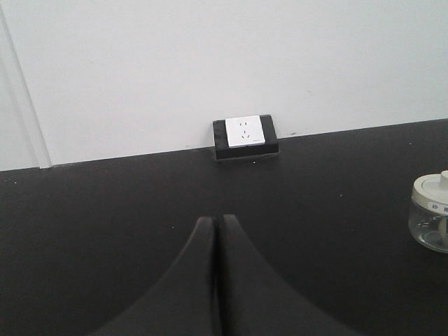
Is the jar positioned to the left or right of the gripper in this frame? right
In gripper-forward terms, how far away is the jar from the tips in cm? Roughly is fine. 26
